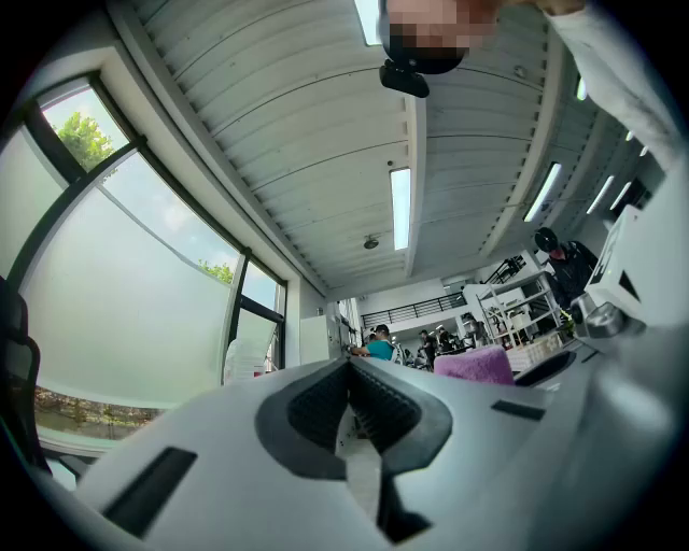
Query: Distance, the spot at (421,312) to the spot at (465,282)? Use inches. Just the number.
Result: 71.8
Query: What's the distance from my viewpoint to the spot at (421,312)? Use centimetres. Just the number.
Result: 442.5
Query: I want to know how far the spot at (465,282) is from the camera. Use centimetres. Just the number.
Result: 444.3
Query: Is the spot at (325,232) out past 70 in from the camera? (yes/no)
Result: Yes.
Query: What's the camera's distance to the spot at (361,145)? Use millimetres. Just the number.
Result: 1289
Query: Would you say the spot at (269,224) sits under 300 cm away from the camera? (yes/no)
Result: Yes.
